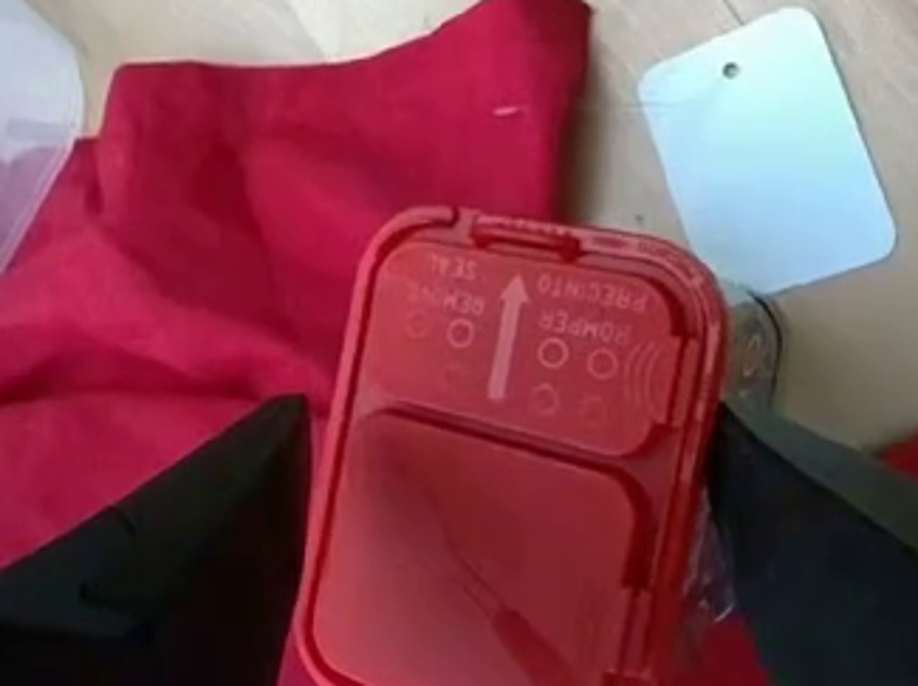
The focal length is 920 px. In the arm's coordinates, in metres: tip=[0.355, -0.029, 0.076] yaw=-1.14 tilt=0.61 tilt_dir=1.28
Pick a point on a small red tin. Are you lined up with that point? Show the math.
Small red tin: at (512, 484)
Where the gripper would land if lowered vertically: (488, 442)
Offset right in the picture: about 0.004 m
Offset up in the picture: about -0.004 m
Picture right, in the arm's axes = (cos(yaw), sin(yaw)) = (cos(-1.14), sin(-1.14)) = (0.418, -0.909)
Picture up, in the arm's axes = (-sin(yaw), cos(yaw)) = (0.909, 0.418)
Move = offset right * picture right + offset up * picture up = 0.004 * (0.418, -0.909) + (-0.004) * (0.909, 0.418) = (-0.002, -0.005) m
New position = tip + move = (0.355, -0.029) + (-0.002, -0.005) = (0.353, -0.034) m
Length of the move = sqrt((-0.002)^2 + (-0.005)^2) = 0.005 m
Lined up (within 0.02 m)? 0.005 < 0.02, so yes
